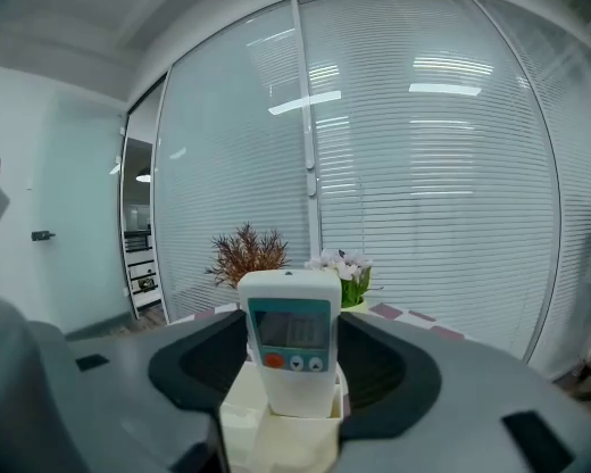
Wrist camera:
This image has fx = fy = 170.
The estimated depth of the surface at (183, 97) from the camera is 79 cm.
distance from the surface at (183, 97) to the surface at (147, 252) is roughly 197 cm
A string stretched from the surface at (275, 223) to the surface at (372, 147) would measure 44 cm.
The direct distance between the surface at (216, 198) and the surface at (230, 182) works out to 11 cm.
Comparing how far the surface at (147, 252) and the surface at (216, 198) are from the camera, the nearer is the surface at (216, 198).
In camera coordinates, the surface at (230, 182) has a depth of 71 cm.
